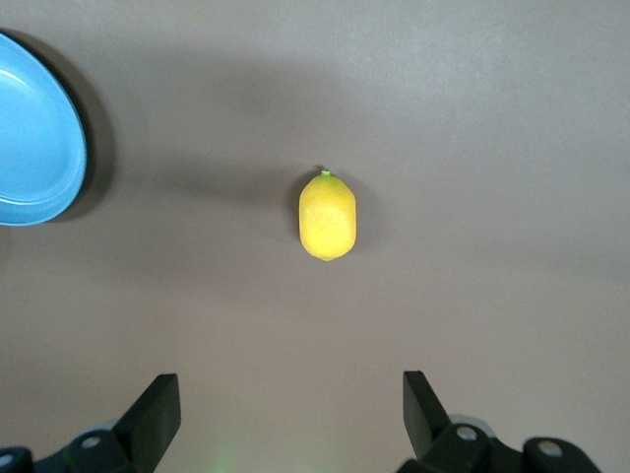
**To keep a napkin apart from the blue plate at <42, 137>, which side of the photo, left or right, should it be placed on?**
Right

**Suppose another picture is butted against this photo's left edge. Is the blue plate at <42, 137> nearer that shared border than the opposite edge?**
Yes

